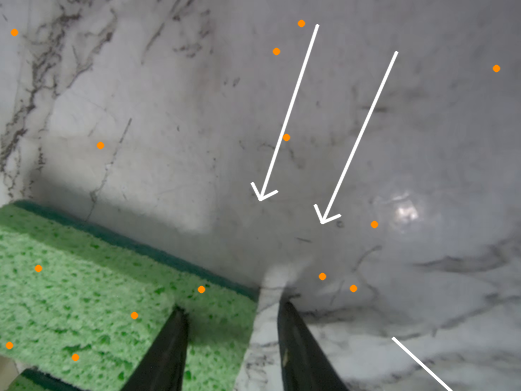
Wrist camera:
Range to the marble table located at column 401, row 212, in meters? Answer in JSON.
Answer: {"answer_m": 0.076}
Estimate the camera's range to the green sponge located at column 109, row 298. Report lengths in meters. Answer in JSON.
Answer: {"answer_m": 0.087}
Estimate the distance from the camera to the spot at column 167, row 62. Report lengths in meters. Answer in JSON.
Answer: {"answer_m": 0.070}
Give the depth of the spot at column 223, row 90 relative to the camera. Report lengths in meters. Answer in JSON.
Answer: {"answer_m": 0.070}
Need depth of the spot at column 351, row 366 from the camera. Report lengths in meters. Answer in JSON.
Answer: {"answer_m": 0.101}
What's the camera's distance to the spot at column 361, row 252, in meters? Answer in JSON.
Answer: {"answer_m": 0.083}
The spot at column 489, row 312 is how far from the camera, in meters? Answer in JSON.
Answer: {"answer_m": 0.083}
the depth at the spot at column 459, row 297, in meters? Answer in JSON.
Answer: {"answer_m": 0.083}
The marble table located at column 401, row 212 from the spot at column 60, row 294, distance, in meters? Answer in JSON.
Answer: {"answer_m": 0.127}
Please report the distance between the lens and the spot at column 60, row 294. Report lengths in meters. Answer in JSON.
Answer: {"answer_m": 0.089}
